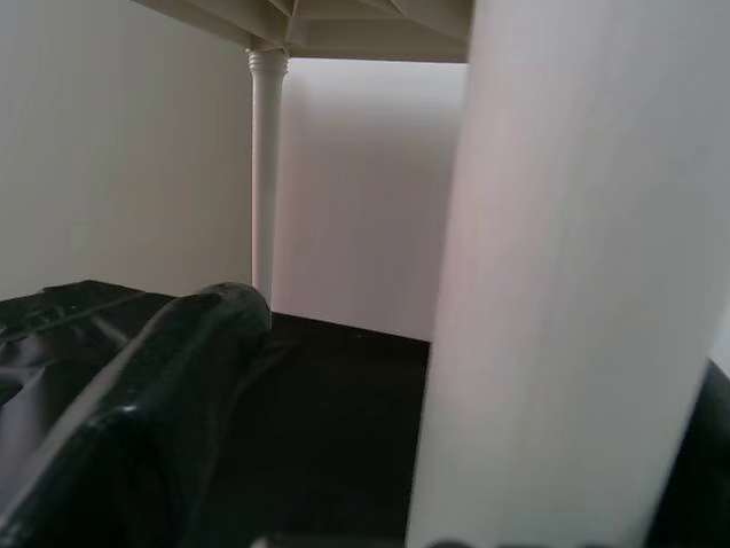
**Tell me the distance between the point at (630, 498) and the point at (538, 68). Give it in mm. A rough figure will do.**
59 mm.

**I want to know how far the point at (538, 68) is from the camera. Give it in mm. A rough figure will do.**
59 mm.

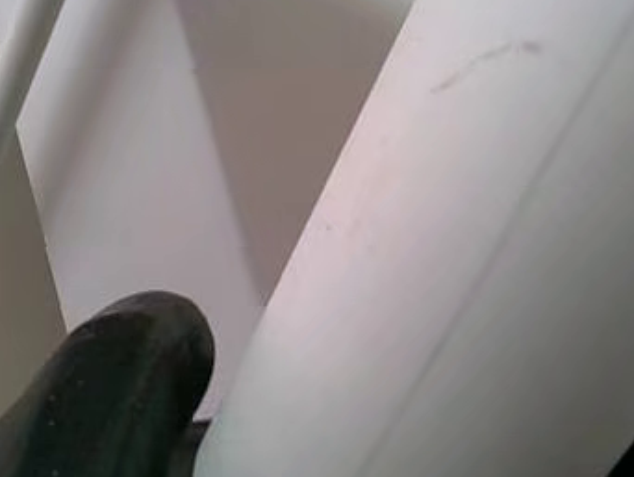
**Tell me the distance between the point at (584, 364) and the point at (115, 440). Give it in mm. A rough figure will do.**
38 mm.

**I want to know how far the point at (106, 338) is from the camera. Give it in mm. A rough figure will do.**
75 mm.

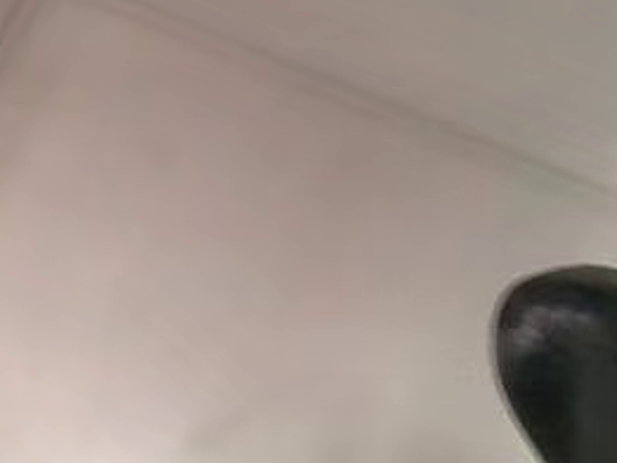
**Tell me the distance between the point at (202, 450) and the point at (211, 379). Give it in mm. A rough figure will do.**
51 mm.

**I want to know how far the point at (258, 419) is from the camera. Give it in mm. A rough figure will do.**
675 mm.

